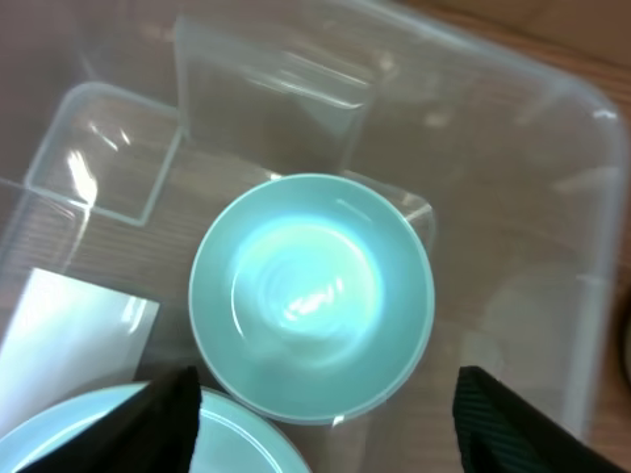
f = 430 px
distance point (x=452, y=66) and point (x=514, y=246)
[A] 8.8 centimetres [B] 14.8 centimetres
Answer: B
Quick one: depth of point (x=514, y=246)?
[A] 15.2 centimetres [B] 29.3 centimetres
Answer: B
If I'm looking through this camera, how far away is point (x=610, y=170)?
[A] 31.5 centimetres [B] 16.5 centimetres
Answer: A
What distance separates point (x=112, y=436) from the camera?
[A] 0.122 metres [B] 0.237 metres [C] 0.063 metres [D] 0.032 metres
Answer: C
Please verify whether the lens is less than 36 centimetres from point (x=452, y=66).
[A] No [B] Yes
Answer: B
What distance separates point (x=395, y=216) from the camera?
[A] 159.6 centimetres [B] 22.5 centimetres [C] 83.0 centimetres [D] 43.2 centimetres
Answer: B
